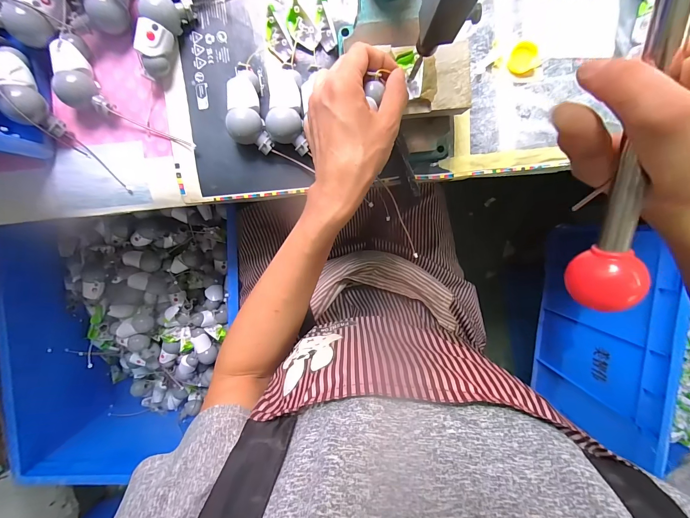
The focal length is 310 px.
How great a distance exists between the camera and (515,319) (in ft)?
3.771

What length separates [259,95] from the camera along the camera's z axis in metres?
0.338

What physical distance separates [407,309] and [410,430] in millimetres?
246

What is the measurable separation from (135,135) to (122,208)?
0.083 meters

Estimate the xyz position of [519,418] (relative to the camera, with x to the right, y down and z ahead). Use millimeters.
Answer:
(109, 100, 194)

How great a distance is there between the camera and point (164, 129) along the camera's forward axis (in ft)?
1.132

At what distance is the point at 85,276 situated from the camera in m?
0.567

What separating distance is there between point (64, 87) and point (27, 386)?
0.581 metres

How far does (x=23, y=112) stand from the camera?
30.0 cm

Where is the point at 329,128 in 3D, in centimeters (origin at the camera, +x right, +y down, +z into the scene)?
(-1.2, -10.2, 24.1)

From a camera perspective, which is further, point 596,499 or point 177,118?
point 177,118

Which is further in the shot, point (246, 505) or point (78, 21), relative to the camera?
point (78, 21)

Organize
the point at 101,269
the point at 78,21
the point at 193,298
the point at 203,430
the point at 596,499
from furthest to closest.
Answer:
the point at 193,298
the point at 101,269
the point at 78,21
the point at 203,430
the point at 596,499

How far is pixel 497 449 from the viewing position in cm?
18.5

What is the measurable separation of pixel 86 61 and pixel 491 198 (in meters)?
1.104

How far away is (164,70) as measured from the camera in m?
0.327

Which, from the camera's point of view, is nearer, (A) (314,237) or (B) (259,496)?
(B) (259,496)

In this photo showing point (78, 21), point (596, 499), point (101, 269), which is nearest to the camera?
point (596, 499)

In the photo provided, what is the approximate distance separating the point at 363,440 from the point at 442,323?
28.2 cm

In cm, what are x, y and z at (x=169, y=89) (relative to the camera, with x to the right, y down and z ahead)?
(-19.3, -18.7, 34.2)

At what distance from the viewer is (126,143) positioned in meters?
0.350

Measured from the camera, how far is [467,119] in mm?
342

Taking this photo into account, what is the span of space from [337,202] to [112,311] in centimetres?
57.2
